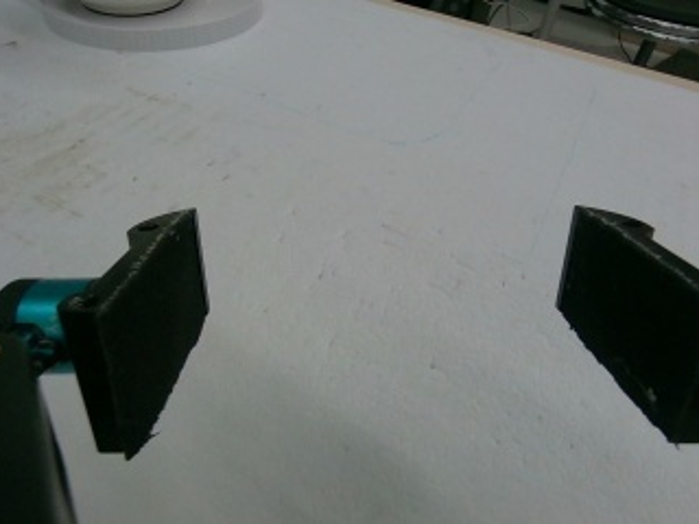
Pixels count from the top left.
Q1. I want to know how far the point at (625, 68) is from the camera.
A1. 37.1 cm

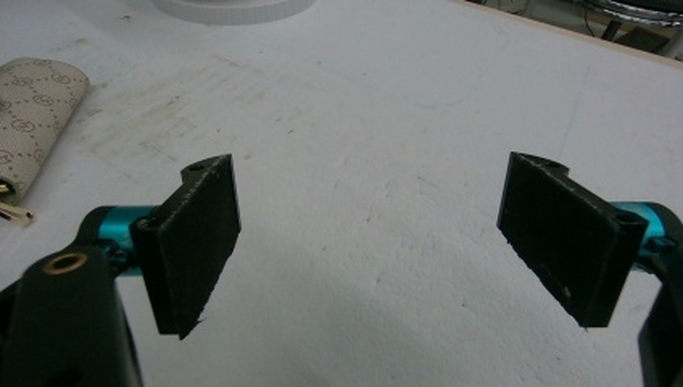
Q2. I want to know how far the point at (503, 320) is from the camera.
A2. 14.7 cm

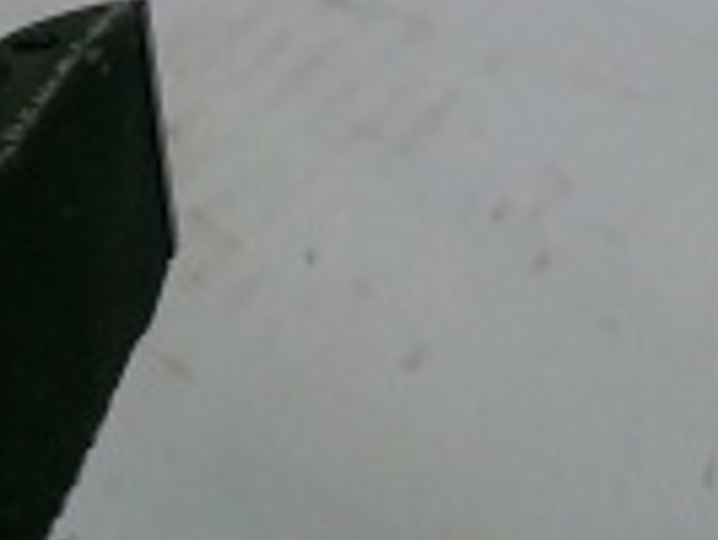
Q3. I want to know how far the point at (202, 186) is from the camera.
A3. 24.5 cm

